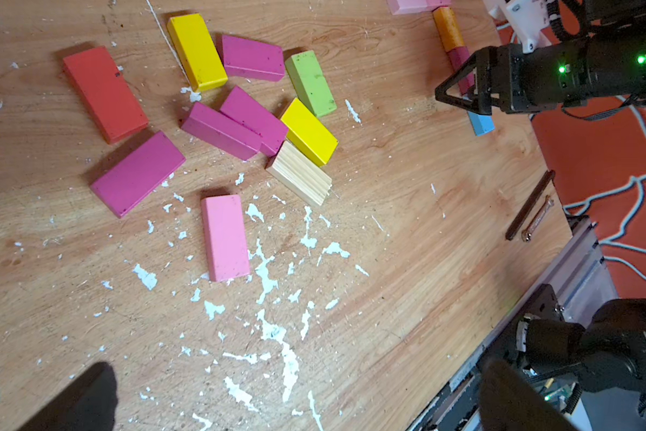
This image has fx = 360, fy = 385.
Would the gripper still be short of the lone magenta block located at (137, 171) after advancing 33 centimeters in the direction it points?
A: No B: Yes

A: No

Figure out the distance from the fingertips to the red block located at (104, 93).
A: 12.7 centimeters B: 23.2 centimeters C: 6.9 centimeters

B: 23.2 centimeters

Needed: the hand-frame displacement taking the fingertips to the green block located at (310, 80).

right 1.3 centimeters, up 0.4 centimeters, forward 29.1 centimeters

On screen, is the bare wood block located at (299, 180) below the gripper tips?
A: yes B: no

B: no

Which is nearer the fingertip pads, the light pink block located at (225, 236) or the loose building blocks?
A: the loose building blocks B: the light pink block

B: the light pink block

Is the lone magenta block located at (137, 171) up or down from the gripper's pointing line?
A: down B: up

A: down

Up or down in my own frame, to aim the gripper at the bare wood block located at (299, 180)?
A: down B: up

A: down

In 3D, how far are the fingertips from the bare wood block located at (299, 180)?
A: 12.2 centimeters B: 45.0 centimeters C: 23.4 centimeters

C: 23.4 centimeters

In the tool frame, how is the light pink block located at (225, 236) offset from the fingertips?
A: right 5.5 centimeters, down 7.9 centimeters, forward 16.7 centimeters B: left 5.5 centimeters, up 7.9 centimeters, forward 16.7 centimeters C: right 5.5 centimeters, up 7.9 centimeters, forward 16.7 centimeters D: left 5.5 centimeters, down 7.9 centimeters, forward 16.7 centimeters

D: left 5.5 centimeters, down 7.9 centimeters, forward 16.7 centimeters

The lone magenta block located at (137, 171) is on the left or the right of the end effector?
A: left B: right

A: left

